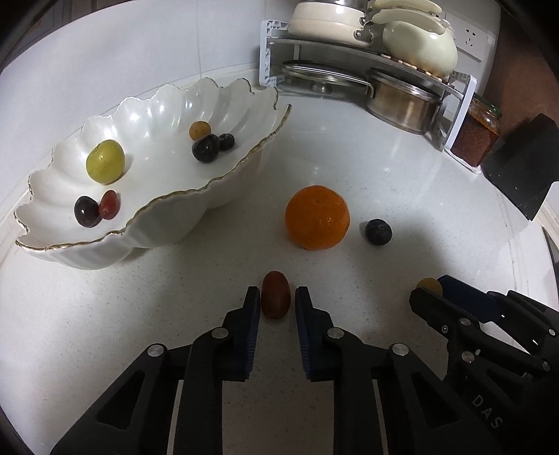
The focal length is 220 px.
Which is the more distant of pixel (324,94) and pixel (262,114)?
pixel (324,94)
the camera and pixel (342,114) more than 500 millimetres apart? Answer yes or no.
no
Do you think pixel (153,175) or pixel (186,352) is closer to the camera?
pixel (186,352)
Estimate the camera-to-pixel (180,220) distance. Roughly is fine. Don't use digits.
one hundred four millimetres
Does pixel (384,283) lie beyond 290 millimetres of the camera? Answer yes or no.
no
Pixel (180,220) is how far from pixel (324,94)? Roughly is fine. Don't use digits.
four hundred sixty-seven millimetres
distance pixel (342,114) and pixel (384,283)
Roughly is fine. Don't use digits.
three hundred fifteen millimetres
